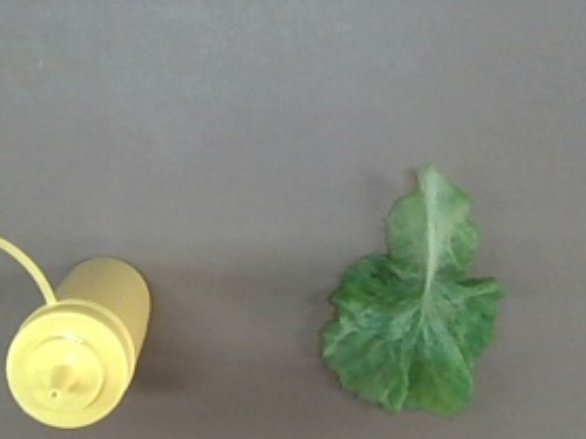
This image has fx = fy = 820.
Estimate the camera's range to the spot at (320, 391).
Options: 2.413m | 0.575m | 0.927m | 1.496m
0.575m
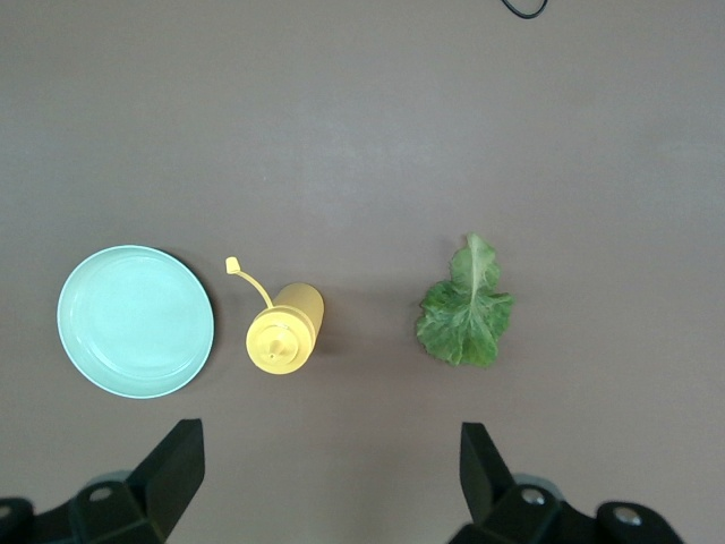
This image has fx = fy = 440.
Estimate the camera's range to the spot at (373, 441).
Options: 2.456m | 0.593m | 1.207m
0.593m
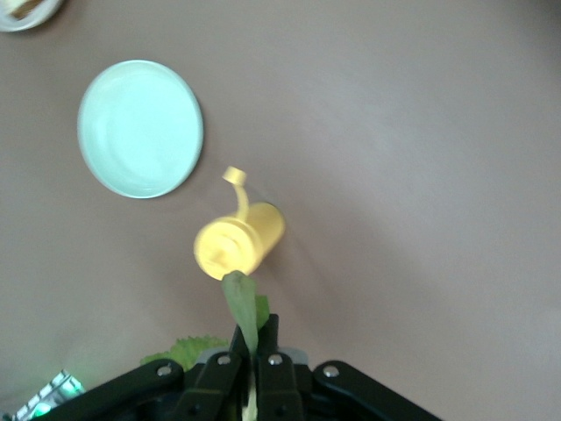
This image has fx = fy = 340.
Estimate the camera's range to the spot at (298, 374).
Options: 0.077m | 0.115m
0.115m
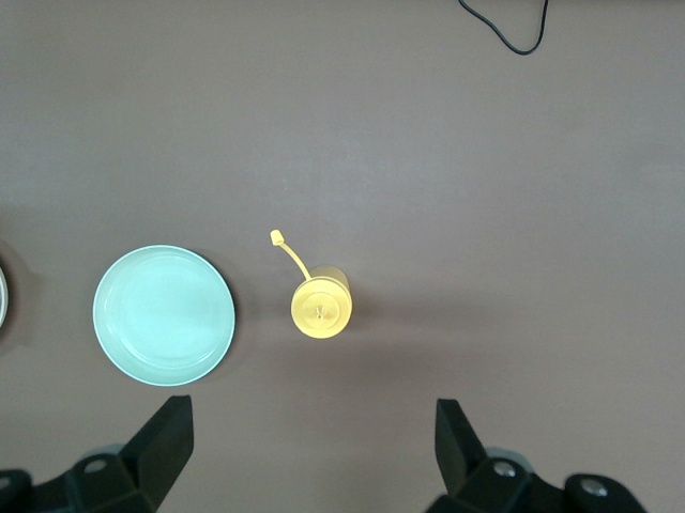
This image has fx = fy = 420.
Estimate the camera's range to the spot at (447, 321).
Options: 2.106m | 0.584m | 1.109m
0.584m
